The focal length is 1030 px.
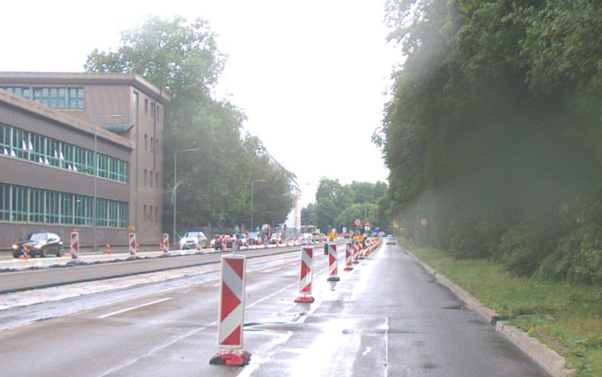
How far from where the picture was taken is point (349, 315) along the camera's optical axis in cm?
2000

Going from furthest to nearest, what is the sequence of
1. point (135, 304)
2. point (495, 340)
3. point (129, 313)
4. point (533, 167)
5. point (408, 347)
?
point (533, 167) > point (135, 304) > point (129, 313) > point (495, 340) > point (408, 347)

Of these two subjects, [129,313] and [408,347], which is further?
[129,313]

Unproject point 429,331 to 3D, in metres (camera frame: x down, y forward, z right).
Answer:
(2.25, 16.88, 2.11)

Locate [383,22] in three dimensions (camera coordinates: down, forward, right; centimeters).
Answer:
(-999, 6551, 526)

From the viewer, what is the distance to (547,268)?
27760mm

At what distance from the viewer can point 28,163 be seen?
78178 millimetres

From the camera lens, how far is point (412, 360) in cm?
1279

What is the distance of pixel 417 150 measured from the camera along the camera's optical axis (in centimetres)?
6919

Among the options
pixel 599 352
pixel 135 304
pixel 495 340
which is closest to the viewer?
pixel 599 352

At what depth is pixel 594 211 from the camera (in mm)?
17015

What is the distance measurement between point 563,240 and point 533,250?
3.57m

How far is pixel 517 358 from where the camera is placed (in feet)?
43.1

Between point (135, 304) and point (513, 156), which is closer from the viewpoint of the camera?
point (135, 304)

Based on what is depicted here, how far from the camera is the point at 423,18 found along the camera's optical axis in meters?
60.4

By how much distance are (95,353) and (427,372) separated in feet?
14.2

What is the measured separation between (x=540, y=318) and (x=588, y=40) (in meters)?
4.46

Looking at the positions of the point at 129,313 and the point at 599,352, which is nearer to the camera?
the point at 599,352

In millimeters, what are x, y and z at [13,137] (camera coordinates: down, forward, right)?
(-3358, 75600, -20040)

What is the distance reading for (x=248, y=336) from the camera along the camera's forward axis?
41.4ft

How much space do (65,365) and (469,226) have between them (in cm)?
4641

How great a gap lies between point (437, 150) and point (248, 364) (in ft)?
168

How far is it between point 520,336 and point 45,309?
9708 millimetres
